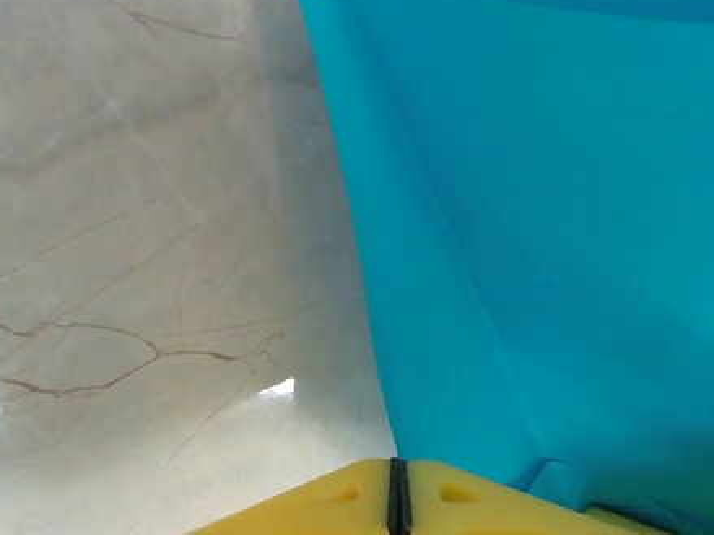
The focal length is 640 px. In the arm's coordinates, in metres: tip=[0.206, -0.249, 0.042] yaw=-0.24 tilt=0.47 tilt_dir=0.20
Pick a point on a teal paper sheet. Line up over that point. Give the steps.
Teal paper sheet: at (636, 192)
Where the gripper would land: (335, 409)
Gap right in the picture ~ 0.036 m
Gap up in the picture ~ 0.042 m
Picture right, in the arm's axes = (cos(yaw), sin(yaw)) = (cos(-0.24), sin(-0.24)) = (0.971, -0.238)
Picture up, in the arm's axes = (-sin(yaw), cos(yaw)) = (0.238, 0.971)
Move = gap right * picture right + gap up * picture up = 0.036 * (0.971, -0.238) + 0.042 * (0.238, 0.971) = (0.045, 0.032) m
Goal = tip + move = (0.206, -0.249) + (0.045, 0.032) = (0.251, -0.217) m
Distance to move = sqrt(0.045**2 + 0.032**2) = 0.055 m
Already lined up (within 0.02 m)? 0.055 >= 0.02, so no
